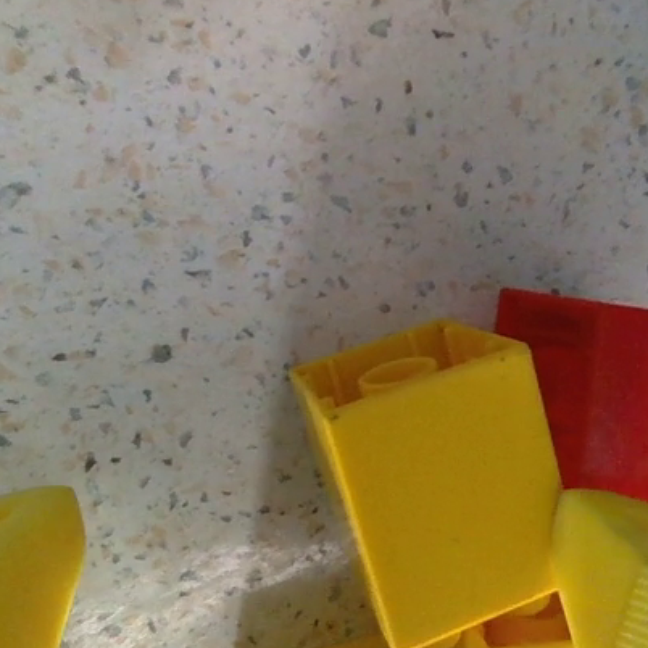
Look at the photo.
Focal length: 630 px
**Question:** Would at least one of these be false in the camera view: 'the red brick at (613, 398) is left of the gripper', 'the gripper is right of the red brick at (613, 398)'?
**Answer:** Yes

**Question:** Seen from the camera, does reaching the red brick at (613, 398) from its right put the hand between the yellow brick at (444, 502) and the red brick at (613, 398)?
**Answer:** No

